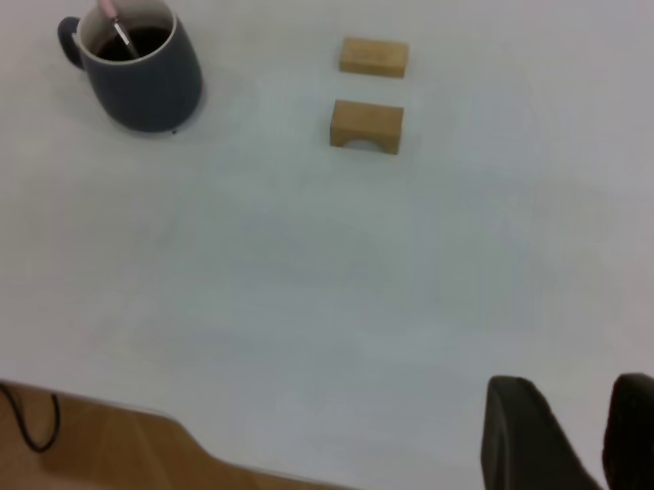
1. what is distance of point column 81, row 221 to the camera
524 mm
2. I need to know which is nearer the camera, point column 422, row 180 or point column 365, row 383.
Point column 365, row 383
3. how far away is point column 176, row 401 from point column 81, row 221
177 mm
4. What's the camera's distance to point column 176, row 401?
461 mm
